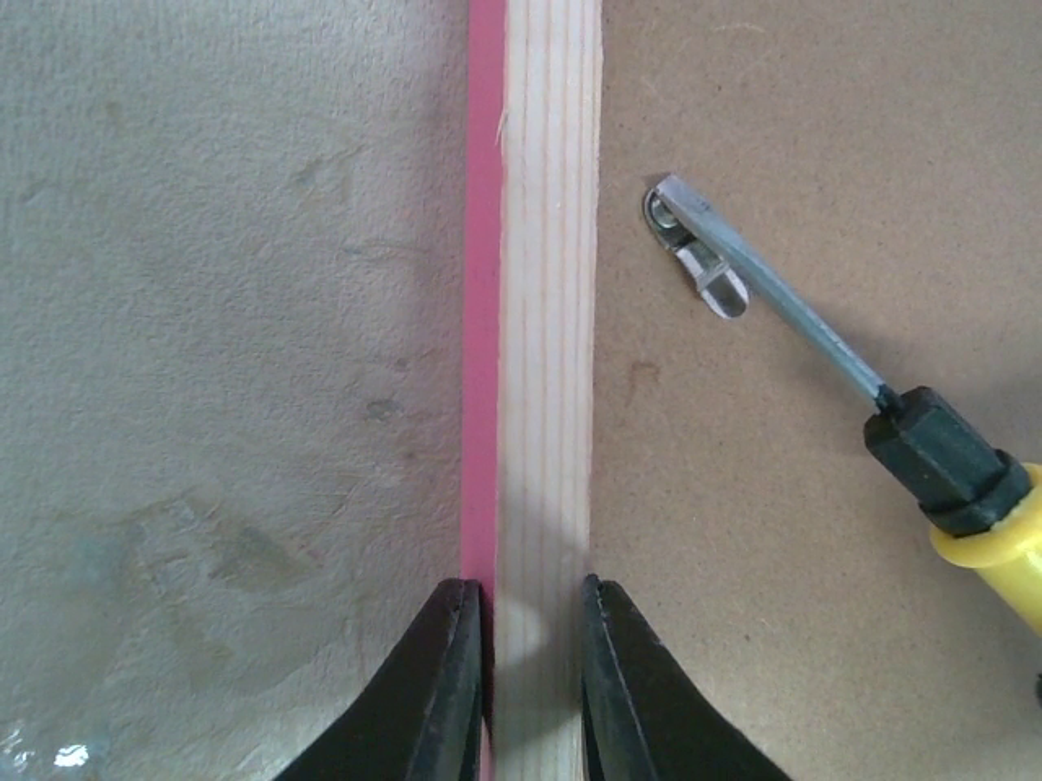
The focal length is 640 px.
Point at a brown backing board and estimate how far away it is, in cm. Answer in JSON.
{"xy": [863, 134], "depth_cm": 11.1}
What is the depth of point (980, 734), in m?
0.141
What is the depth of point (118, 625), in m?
0.088
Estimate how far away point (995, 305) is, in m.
0.129
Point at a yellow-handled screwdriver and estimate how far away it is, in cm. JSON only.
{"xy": [979, 497], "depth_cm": 8.8}
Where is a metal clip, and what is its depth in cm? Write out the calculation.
Pixel: (722, 288)
Edges: (644, 198), (741, 312)
Size in the image = √((741 − 644)² + (312 − 198)²) = 150 px
True size ≈ 2.4 cm
Depth = focal length × true size ÷ size in the image = 640 × 2.4 ÷ 150 = 10.2 cm
